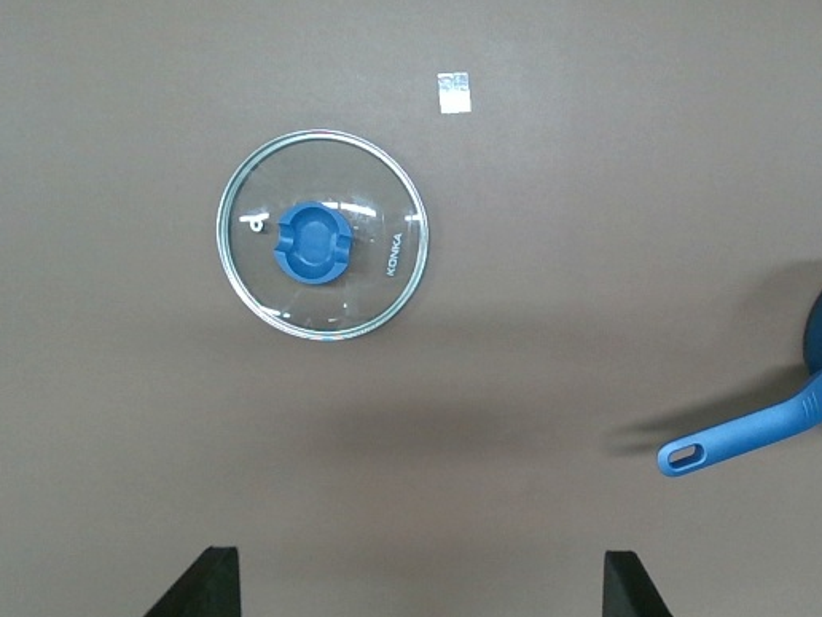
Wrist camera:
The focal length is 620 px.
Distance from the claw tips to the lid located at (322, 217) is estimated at 346 millimetres.
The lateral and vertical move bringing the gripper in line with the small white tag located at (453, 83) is 1 millimetre to the right and 229 millimetres up.
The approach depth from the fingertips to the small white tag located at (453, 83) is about 351 millimetres.
